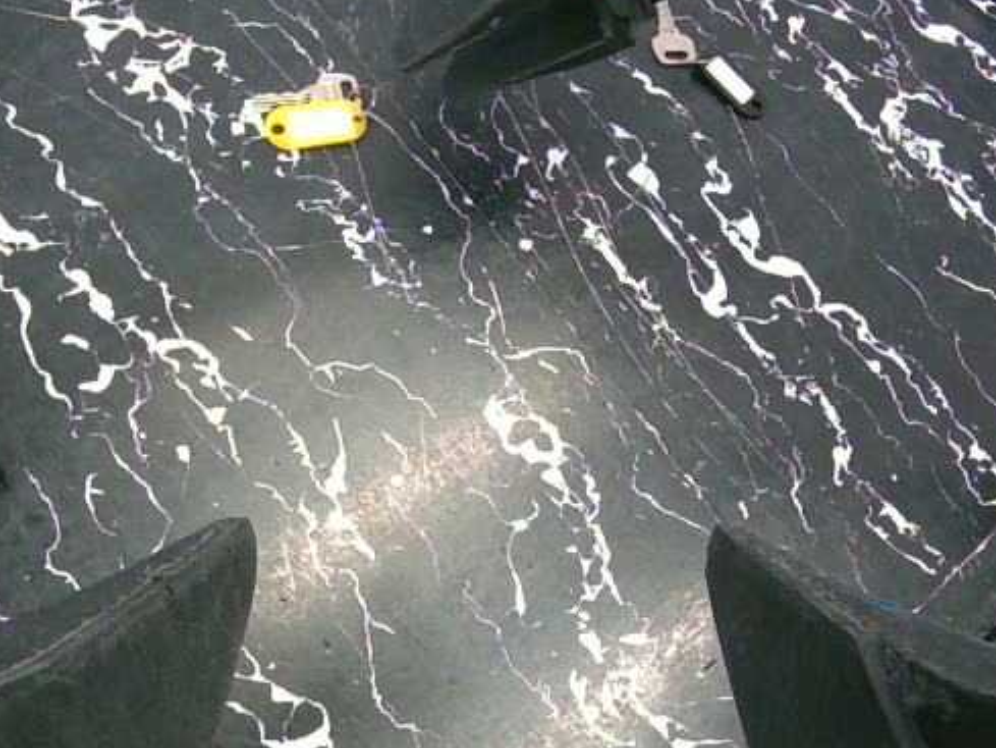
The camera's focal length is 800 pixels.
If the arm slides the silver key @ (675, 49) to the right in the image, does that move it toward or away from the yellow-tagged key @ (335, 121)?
Away from.

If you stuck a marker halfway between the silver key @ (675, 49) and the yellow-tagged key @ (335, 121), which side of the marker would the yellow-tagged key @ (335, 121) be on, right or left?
Left.

